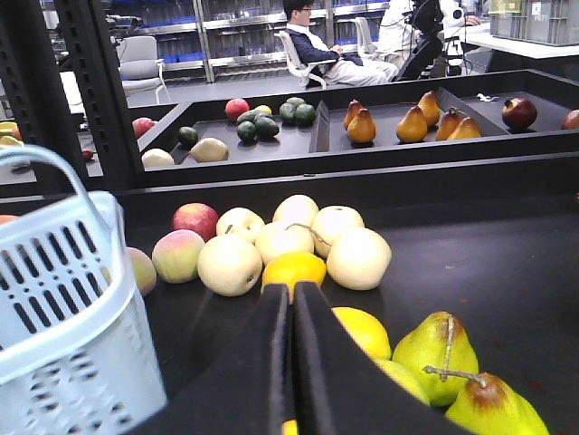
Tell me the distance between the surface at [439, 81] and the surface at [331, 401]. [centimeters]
157.2 cm
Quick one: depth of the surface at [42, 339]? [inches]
10.1 in
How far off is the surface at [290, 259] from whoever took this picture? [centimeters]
56.8 cm
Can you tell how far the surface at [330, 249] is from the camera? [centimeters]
59.5 cm
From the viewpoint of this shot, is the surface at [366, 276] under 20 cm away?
no
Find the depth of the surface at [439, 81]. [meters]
1.494 m
